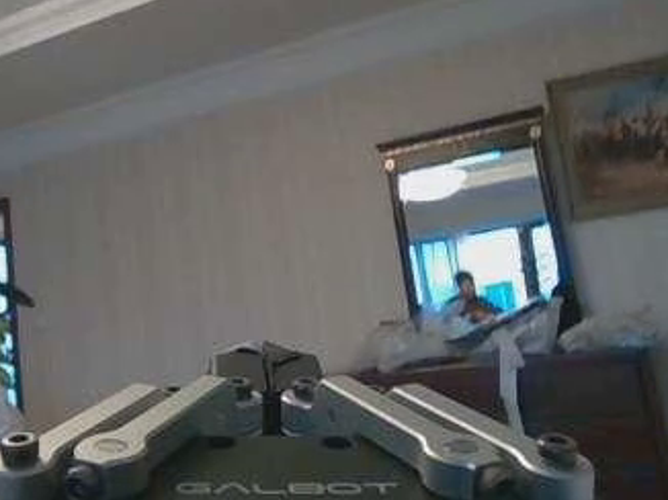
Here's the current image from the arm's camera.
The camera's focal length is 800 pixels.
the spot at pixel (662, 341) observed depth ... 3.4 m.
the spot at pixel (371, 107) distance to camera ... 3.9 m.
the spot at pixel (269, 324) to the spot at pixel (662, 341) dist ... 1.7 m.
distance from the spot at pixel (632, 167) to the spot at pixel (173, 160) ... 2.2 m.
